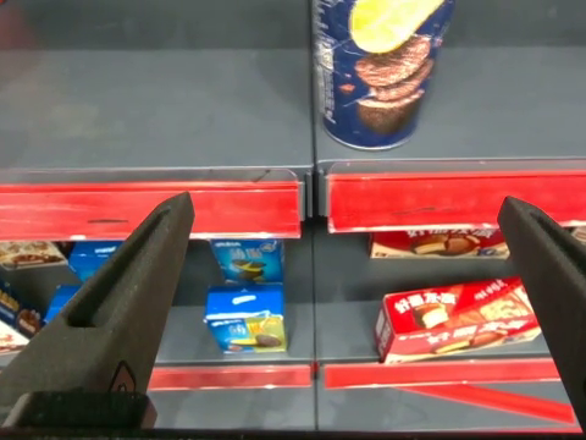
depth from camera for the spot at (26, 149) Approx. 28.0 centimetres
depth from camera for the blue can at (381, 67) Approx. 21.1 centimetres
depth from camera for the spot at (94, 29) Approx. 36.7 centimetres
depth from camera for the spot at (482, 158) Approx. 24.5 centimetres
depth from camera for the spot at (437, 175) Approx. 24.6 centimetres
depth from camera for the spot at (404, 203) Approx. 25.4 centimetres
